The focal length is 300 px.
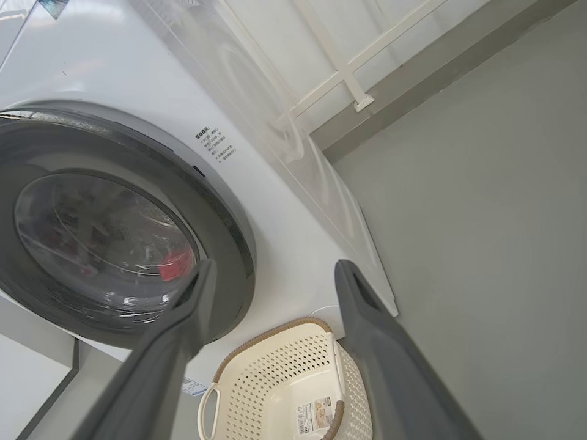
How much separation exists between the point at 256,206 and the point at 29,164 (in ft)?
1.002

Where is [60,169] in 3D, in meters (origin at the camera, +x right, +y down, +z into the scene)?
(-0.312, -0.069, 0.374)

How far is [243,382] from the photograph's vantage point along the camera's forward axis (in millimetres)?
635

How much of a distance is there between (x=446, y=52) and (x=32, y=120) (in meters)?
1.305

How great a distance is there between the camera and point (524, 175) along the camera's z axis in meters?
0.680

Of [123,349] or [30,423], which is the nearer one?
[123,349]

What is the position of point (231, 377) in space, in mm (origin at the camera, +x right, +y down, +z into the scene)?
(-136, 346, 621)

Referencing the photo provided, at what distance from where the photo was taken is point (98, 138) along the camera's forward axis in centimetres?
32.5

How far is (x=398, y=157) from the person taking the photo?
1036 millimetres

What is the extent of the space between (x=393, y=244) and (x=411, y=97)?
26.27 inches

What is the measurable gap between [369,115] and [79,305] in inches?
45.24

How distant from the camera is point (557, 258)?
0.521 metres

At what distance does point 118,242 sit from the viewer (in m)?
0.567

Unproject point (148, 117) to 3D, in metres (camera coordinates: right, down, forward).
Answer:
(-0.180, -0.127, 0.365)

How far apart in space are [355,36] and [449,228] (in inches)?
37.52

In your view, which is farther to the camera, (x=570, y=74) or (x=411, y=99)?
(x=411, y=99)

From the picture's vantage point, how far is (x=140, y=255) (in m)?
0.593

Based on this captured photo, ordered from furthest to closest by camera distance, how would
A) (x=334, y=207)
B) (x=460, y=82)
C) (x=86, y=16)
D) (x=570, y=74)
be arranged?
(x=460, y=82) → (x=570, y=74) → (x=334, y=207) → (x=86, y=16)

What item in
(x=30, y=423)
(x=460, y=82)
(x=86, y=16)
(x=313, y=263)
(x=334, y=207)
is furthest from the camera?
(x=30, y=423)

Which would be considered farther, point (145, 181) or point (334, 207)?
point (334, 207)

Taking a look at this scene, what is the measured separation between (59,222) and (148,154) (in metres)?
0.324

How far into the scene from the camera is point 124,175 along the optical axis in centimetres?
36.9

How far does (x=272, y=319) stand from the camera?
0.589m
